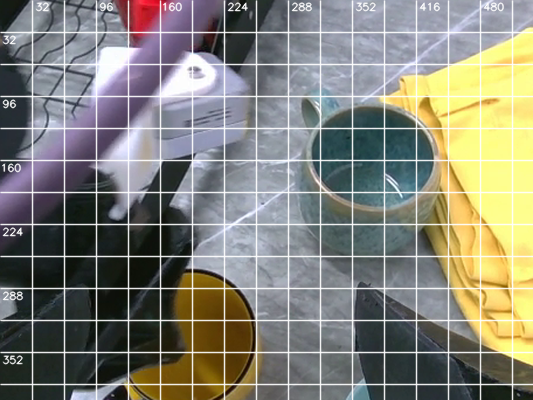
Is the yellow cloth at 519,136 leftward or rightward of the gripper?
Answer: right
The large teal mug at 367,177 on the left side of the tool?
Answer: no
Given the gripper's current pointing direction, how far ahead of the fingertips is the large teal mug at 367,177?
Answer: 8.4 inches
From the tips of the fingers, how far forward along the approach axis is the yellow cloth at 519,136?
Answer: 8.8 inches
